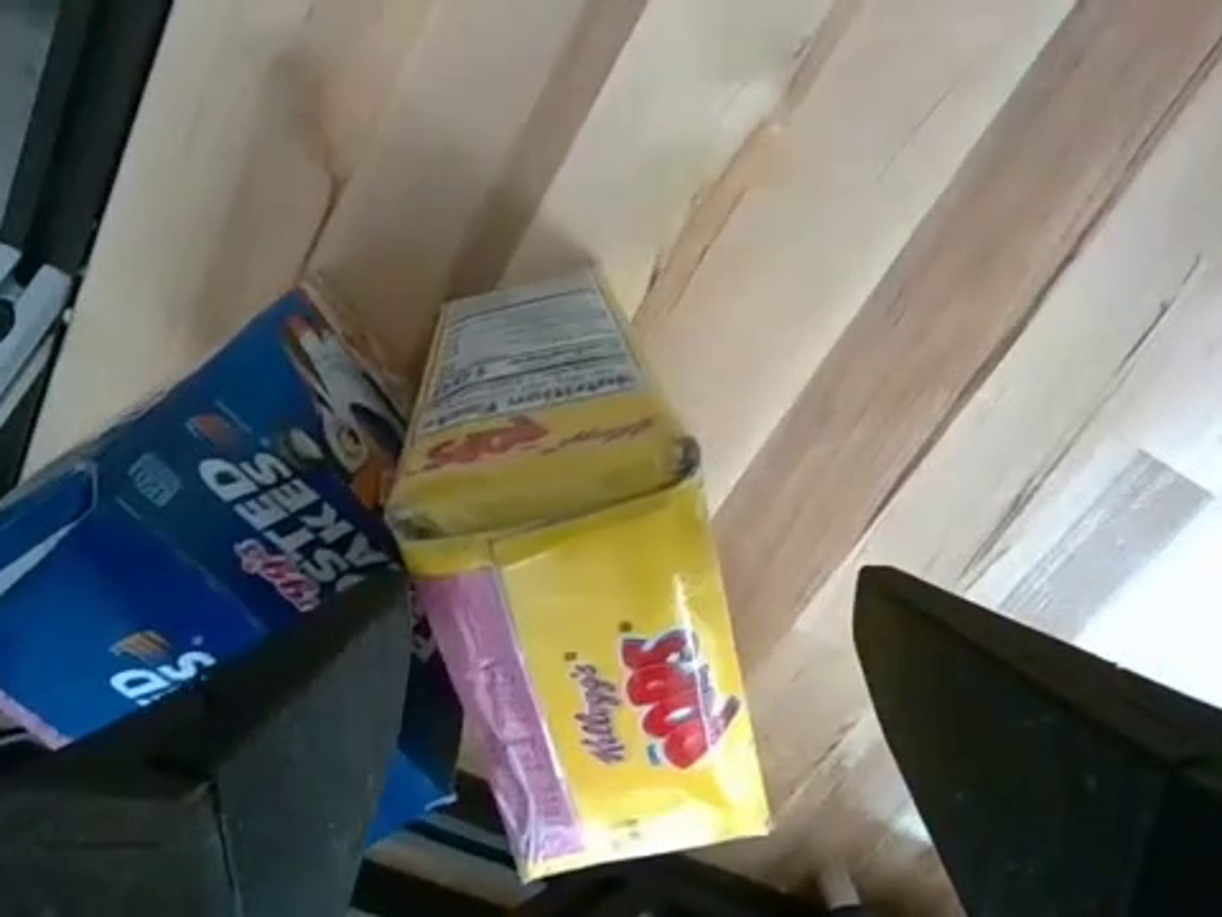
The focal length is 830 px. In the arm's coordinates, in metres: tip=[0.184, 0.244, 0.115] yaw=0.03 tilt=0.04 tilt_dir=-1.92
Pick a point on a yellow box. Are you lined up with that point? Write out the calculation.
Yellow box: at (551, 523)
Going straight down, the gripper lands at: (643, 601)
Offset right in the image ≈ -0.012 m
Offset up in the image ≈ 0.013 m
Image right, in the arm's axes = (cos(yaw), sin(yaw)) = (cos(0.03), sin(0.03)) = (1.000, 0.030)
Image up, in the arm's axes = (-sin(yaw), cos(yaw)) = (-0.030, 1.000)
Move = offset right * image right + offset up * image up = -0.012 * (1.000, 0.030) + 0.013 * (-0.030, 1.000) = (-0.012, 0.013) m
Target = tip + move = (0.184, 0.244) + (-0.012, 0.013) = (0.172, 0.257) m
Distance to move = sqrt((-0.012)^2 + 0.013^2) = 0.018 m
Lined up (within 0.02 m)? 0.018 < 0.02, so yes
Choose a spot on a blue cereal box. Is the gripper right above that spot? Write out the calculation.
Blue cereal box: at (187, 536)
Going straight down, the gripper lands at: (643, 601)
Offset right in the image ≈ -0.060 m
Offset up in the image ≈ 0.009 m
Image right, in the arm's axes = (cos(yaw), sin(yaw)) = (cos(0.03), sin(0.03)) = (1.000, 0.030)
Image up, in the arm's axes = (-sin(yaw), cos(yaw)) = (-0.030, 1.000)
Move = offset right * image right + offset up * image up = -0.060 * (1.000, 0.030) + 0.009 * (-0.030, 1.000) = (-0.060, 0.007) m
Target = tip + move = (0.184, 0.244) + (-0.060, 0.007) = (0.124, 0.251) m
Distance to move = sqrt((-0.060)^2 + 0.007^2) = 0.060 m
Lined up (within 0.02 m)? 0.060 >= 0.02, so no
